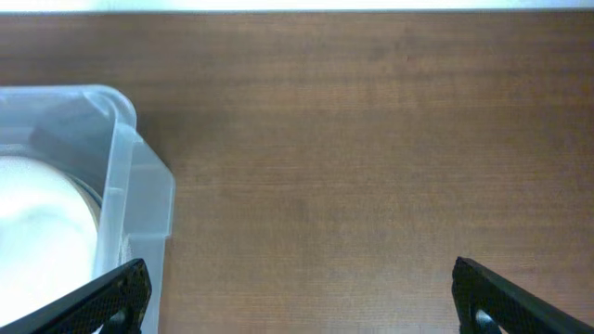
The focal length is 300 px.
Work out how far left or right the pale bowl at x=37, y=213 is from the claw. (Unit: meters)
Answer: 0.235 meters to the left, approximately.
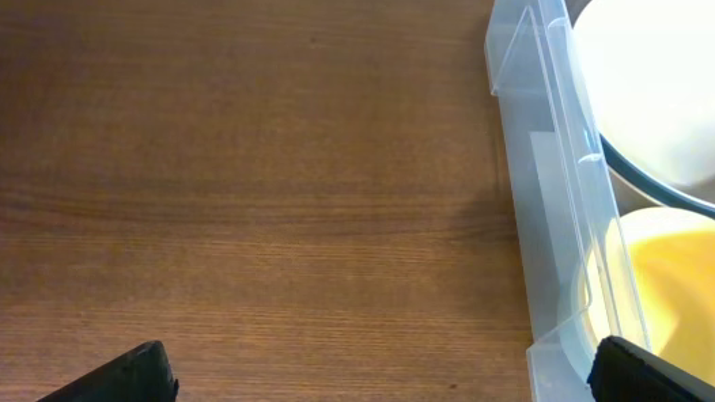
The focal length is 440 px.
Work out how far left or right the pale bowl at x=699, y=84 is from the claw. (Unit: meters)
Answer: 0.250 meters to the right, approximately.
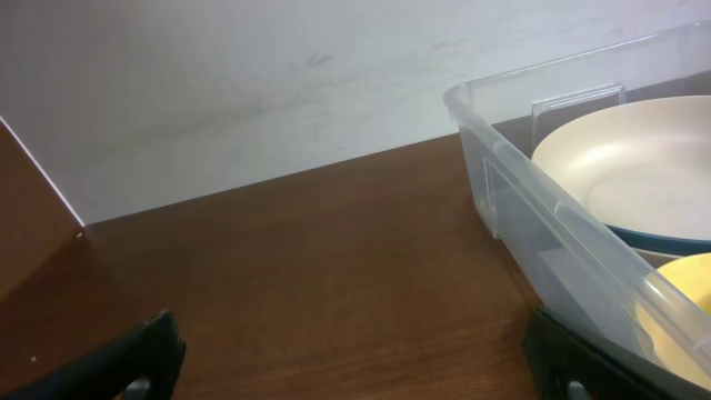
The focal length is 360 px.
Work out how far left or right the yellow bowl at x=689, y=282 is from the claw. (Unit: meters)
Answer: 0.192 meters to the right, approximately.
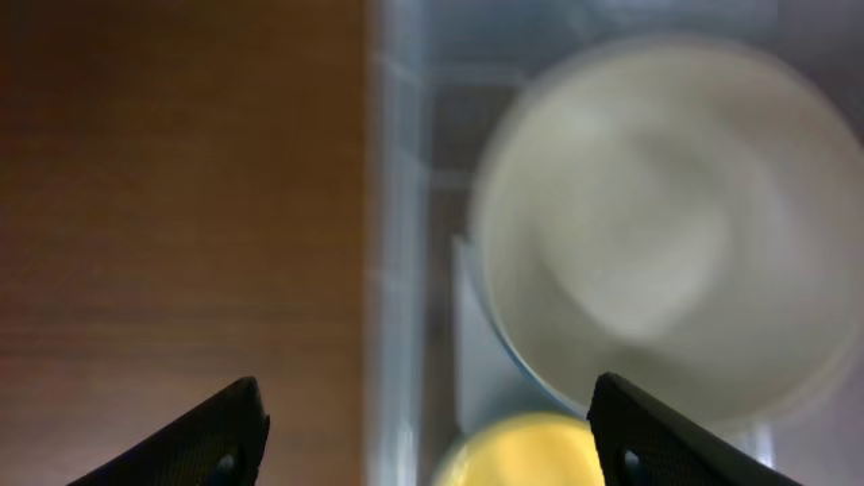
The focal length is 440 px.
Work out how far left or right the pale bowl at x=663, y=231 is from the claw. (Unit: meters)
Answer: 0.144 meters to the right, approximately.
